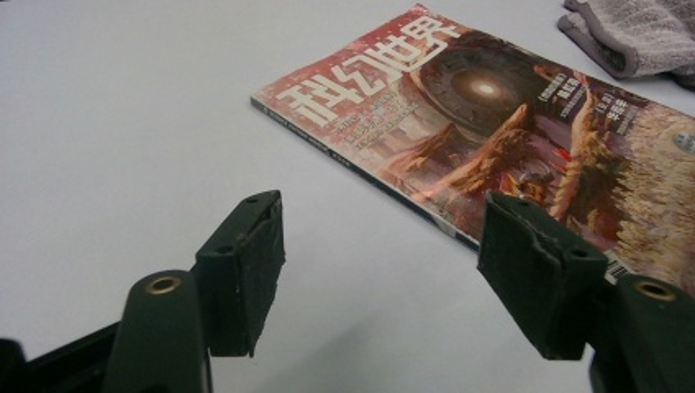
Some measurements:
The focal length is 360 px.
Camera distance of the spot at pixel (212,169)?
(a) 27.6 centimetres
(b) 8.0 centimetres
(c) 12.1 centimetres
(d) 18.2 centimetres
d

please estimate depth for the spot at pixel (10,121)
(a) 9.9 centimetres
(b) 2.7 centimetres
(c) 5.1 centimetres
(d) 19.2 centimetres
d

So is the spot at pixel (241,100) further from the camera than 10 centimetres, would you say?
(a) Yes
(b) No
a

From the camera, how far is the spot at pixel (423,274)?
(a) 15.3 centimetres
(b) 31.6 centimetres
a

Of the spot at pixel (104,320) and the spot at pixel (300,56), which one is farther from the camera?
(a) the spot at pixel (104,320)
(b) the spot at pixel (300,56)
b

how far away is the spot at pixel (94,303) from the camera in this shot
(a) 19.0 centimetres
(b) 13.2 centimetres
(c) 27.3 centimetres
b

